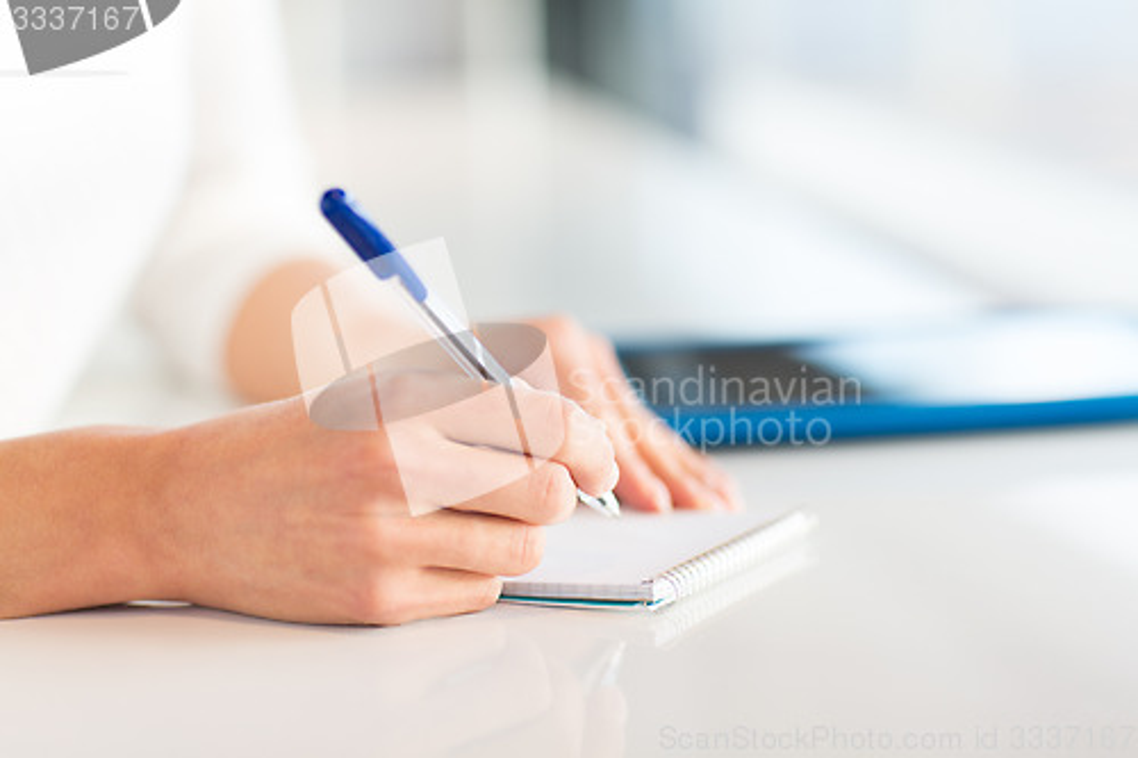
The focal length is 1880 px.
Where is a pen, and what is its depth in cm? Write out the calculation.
Location: (433, 315)
Endpoints: (326, 192), (613, 515)
Size in the image = √((613 − 326)² + (515 − 192)²) = 432 px
Real size ≈ 13.1 cm
Distance from the camera = focal length × real size ÷ size in the image = 1880 × 13.1 ÷ 432 = 57.0 cm
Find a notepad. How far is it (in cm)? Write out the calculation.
Location: (649, 556)
Endpoints: (504, 586), (813, 524)
Size in the image = √((813 − 504)² + (586 − 524)²) = 315 px
Real size ≈ 10.8 cm
Distance from the camera = focal length × real size ÷ size in the image = 1880 × 10.8 ÷ 315 = 64.5 cm
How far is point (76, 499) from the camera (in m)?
0.601
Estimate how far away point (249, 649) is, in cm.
57.8
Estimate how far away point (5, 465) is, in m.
0.610
